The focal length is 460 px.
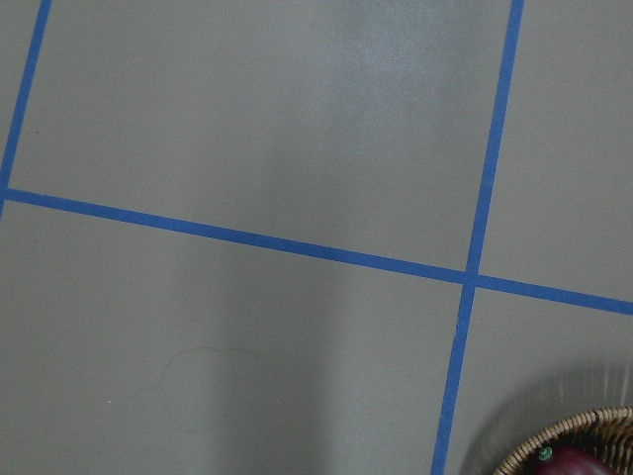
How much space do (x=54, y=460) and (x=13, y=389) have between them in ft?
0.225

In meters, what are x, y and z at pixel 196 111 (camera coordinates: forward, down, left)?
(0.385, -0.105, 0.102)

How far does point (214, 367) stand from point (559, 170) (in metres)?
0.319

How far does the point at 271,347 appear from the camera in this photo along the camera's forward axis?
1.210 ft

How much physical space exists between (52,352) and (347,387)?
246 millimetres

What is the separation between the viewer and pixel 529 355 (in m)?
0.356

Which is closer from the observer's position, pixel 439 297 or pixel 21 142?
pixel 439 297

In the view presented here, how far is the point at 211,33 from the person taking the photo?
1.276 ft

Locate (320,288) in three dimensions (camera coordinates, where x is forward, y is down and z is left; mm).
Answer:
(369, 43, -3)

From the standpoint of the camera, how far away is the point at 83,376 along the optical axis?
37.7 centimetres

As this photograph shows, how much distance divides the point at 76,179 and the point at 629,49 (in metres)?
0.468

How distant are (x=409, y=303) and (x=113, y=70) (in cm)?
31.9

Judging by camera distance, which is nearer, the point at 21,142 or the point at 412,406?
the point at 412,406

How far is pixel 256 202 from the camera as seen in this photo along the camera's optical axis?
37.7 centimetres

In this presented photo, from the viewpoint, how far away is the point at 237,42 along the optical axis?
0.387m

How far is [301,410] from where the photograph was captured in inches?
14.33

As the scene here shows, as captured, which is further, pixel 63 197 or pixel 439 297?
pixel 63 197

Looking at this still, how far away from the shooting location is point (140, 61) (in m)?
0.391

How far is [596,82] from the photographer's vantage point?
1.199 feet

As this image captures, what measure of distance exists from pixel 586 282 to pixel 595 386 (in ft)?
0.263

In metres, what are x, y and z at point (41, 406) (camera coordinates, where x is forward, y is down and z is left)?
(0.377, 0.141, 0.229)
